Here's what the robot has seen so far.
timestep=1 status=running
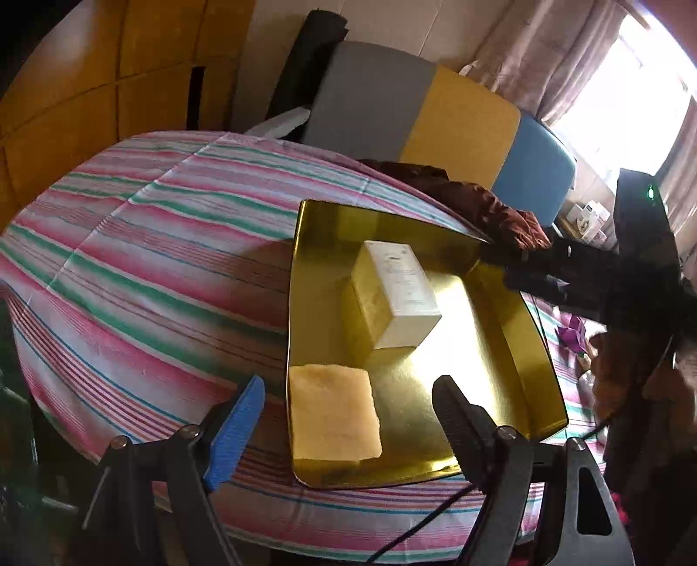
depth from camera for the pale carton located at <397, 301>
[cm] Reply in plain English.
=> 21.5 cm, roughly.
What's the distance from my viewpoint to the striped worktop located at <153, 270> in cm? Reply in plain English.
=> Roughly 22.5 cm from the viewpoint.
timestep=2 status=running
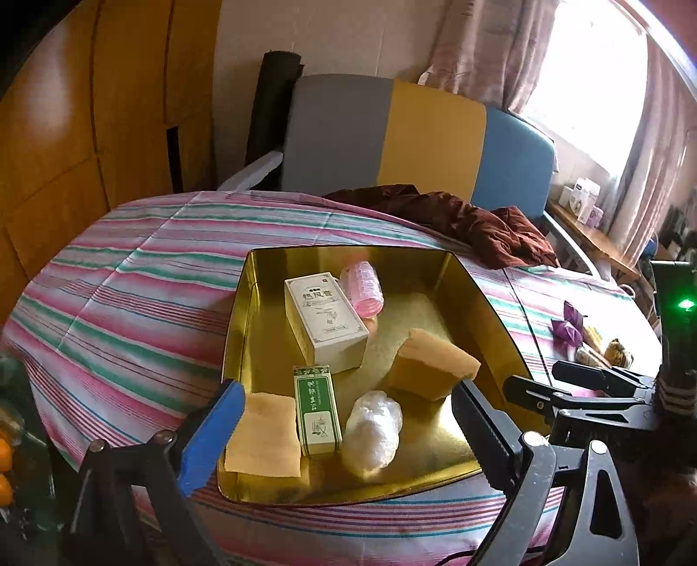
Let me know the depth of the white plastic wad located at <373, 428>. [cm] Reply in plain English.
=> That's 17.8 cm.
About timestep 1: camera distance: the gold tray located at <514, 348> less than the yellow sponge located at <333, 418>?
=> no
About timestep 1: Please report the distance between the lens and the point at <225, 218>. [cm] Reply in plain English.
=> Roughly 30.1 cm from the viewpoint.
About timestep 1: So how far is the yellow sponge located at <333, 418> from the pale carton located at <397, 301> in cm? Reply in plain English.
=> Somewhere around 10.6 cm.
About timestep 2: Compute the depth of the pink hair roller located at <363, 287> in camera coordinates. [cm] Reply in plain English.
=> Estimated at 30.5 cm.
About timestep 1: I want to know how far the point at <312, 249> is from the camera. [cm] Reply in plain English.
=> The depth is 30.4 cm.
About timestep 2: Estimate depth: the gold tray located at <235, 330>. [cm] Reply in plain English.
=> 23.4 cm from the camera.
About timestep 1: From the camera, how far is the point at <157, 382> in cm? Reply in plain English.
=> It's about 16.7 cm away.
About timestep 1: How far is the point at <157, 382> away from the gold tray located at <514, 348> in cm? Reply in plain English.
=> It's about 37.9 cm.
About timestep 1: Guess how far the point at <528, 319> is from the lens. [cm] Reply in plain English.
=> 27.0 cm or so.
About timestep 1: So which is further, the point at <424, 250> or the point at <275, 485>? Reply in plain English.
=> Probably the point at <424, 250>.
